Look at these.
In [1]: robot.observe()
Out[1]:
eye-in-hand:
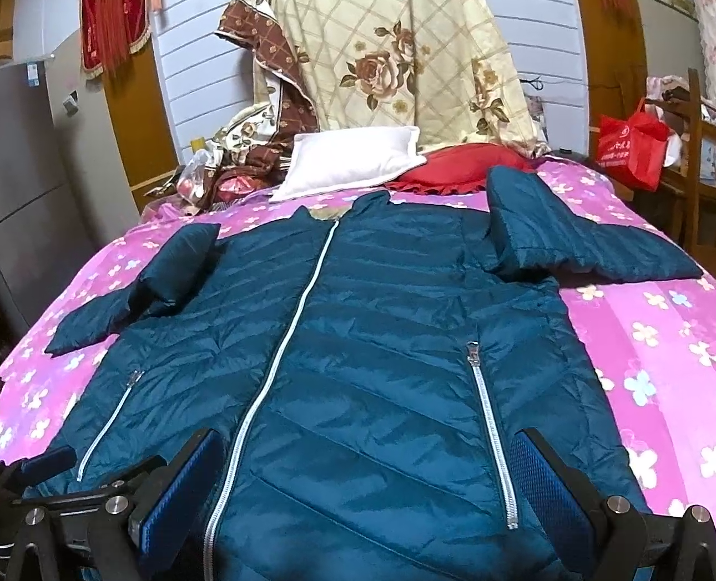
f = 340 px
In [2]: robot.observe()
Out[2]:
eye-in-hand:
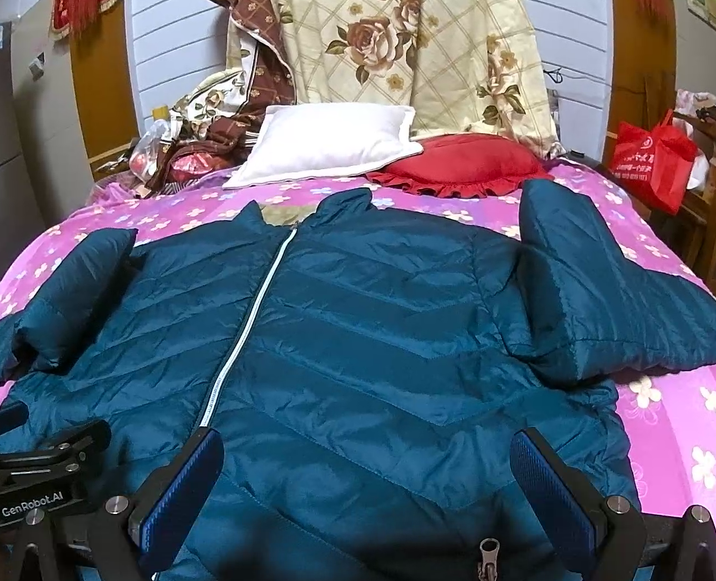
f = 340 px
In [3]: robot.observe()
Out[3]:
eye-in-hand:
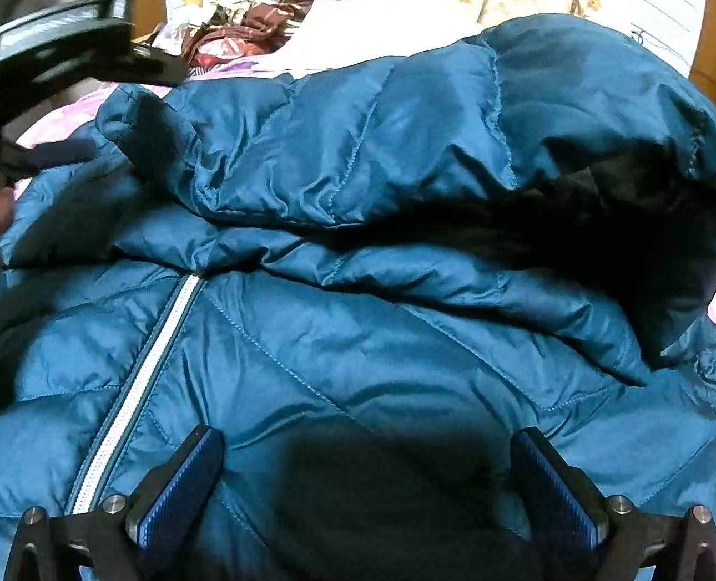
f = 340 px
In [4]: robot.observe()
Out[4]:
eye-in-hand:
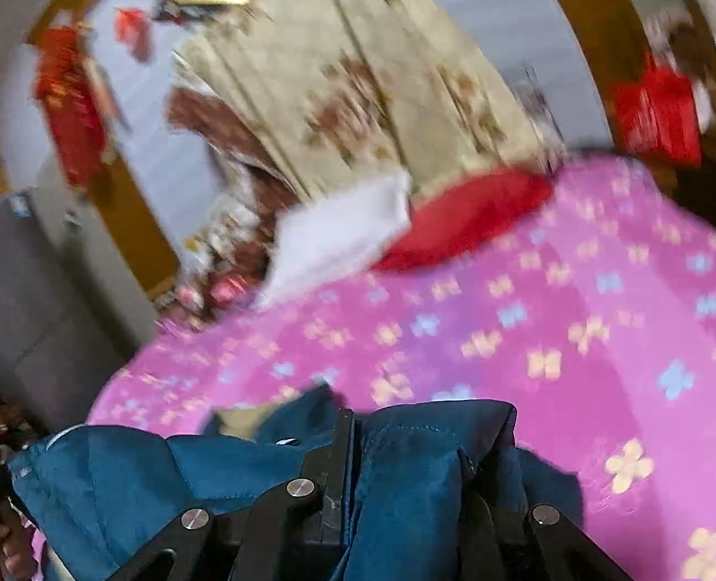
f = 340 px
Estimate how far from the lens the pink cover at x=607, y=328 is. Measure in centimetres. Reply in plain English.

27.2 centimetres or so.

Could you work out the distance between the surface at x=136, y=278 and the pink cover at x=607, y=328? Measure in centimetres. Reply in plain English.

~178.9 centimetres

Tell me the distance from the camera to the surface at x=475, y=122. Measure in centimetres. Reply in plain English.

72.9 centimetres.

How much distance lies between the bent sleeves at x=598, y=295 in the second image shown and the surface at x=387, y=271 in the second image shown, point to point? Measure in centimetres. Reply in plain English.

Around 19.8 centimetres.

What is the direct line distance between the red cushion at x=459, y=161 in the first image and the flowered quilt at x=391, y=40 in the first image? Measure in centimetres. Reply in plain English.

roughly 56.3 centimetres

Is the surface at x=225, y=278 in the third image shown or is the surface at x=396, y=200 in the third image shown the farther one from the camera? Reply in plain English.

The more distant is the surface at x=225, y=278 in the third image shown.

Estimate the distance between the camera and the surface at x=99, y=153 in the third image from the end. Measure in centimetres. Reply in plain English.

108.3 centimetres, roughly.

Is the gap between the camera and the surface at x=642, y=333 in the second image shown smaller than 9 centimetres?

no

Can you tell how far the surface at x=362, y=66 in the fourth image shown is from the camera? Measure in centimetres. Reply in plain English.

It's 83.8 centimetres away.

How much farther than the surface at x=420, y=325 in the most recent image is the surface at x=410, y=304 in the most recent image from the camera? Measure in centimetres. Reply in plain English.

Around 6.5 centimetres, I think.

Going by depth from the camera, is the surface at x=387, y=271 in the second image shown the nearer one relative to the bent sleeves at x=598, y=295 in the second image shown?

no

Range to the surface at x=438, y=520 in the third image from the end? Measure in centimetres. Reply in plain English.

It's about 14.0 centimetres away.

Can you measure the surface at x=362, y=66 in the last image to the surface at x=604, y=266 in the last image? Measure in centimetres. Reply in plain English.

It comes to 83.4 centimetres.

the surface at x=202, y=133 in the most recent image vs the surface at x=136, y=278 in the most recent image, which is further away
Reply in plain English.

The surface at x=136, y=278 in the most recent image, it's more distant.

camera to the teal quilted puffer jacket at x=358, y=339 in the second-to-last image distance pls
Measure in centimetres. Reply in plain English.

About 11.5 centimetres.

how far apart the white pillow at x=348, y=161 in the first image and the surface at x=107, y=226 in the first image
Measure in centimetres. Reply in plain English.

148.5 centimetres or so.

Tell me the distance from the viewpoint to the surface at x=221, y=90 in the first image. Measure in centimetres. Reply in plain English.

Looks like 117.7 centimetres.

